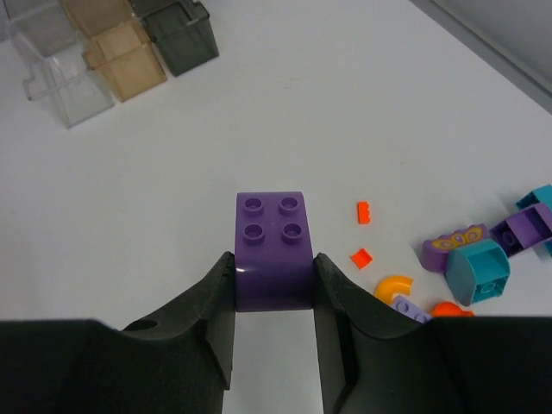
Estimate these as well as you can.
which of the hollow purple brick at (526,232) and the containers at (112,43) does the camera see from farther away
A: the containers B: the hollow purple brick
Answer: A: the containers
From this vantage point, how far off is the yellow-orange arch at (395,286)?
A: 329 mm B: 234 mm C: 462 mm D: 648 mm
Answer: A: 329 mm
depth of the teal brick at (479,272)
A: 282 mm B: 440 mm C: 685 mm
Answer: A: 282 mm
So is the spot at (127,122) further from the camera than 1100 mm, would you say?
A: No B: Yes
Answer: A: No
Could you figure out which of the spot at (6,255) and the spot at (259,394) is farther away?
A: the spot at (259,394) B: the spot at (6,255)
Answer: B: the spot at (6,255)
